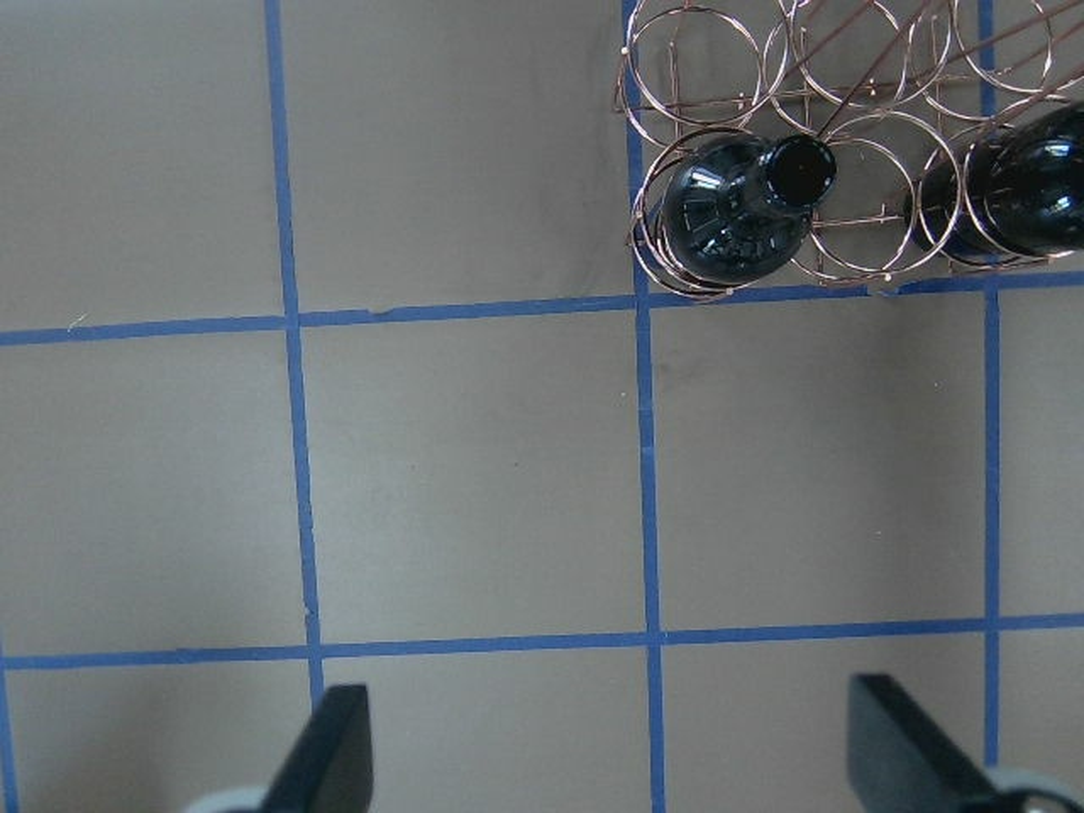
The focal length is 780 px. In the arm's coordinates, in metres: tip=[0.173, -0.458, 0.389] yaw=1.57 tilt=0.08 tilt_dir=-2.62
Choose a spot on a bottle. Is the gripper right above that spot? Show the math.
Bottle: pixel (739, 199)
Spot straight below the gripper: (587, 474)
Offset right in the picture ≈ 0.066 m
Offset up in the picture ≈ 0.141 m
Picture right, in the arm's axes = (cos(yaw), sin(yaw)) = (cos(1.57), sin(1.57)) = (0.001, 1.000)
Picture up, in the arm's axes = (-sin(yaw), cos(yaw)) = (-1.000, 0.001)
Move = offset right × picture right + offset up × picture up = 0.066 × (0.001, 1.000) + 0.141 × (-1.000, 0.001) = (-0.141, 0.066) m
Goal = tip + move = (0.173, -0.458) + (-0.141, 0.066) = (0.032, -0.392) m
Length of the move = √((-0.141)² + 0.066²) = 0.156 m
Lined up (within 0.02 m)? 0.156 ≥ 0.02, so no
